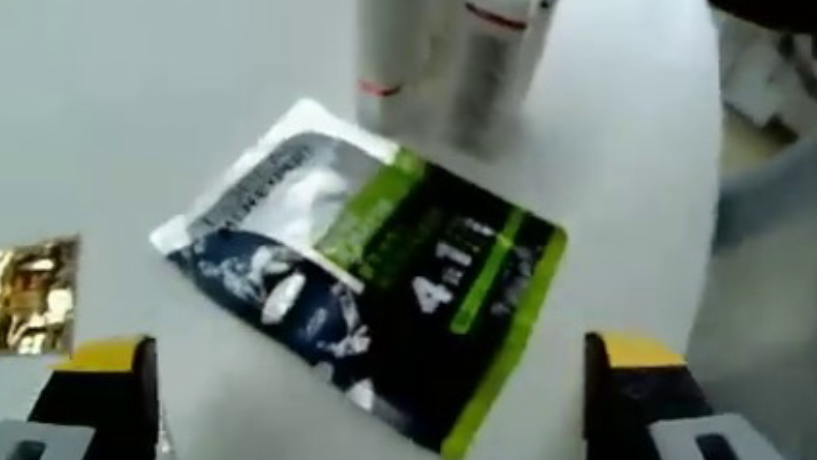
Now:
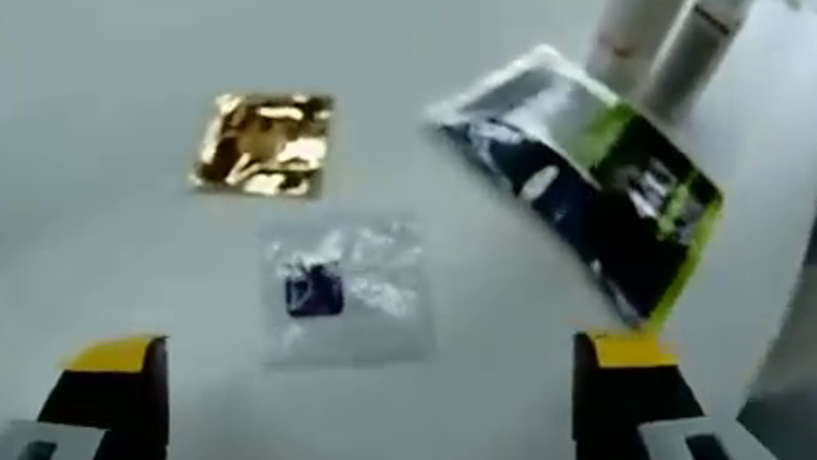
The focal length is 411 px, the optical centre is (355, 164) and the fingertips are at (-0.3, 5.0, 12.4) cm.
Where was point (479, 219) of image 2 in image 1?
[214, 357]
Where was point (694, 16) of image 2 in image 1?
[469, 17]
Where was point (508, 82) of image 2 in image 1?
[256, 166]
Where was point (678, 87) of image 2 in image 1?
[475, 113]
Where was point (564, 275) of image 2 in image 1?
[321, 413]
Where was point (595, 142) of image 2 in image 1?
[362, 222]
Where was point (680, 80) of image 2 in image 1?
[475, 103]
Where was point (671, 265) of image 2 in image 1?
[482, 360]
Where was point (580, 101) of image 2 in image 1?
[344, 169]
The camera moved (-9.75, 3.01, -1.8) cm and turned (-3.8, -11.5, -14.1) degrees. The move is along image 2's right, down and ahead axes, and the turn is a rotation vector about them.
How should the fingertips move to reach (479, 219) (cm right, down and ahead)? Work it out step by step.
Match in image 1: (214, 357)
Lens distortion: too large to triangulate
Depth: about 17.5 cm
Right of the camera: about 5.5 cm
Down from the camera: about 2.4 cm
Offset = (right, down, depth) - fingertips = (5.5, 2.4, 17.5) - (-0.3, 5.0, 12.4) = (5.8, -2.6, 5.1) cm
Between the fingers? no
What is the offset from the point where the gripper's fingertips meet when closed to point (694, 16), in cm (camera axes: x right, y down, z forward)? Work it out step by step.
Match in image 1: (469, 17)
Lens distortion: too large to triangulate
Depth: about 15.9 cm
Right of the camera: about 18.9 cm
Down from the camera: about -8.3 cm
Offset = (right, down, depth) - fingertips = (18.9, -8.3, 15.9) - (-0.3, 5.0, 12.4) = (19.2, -13.3, 3.5) cm
Between the fingers? no
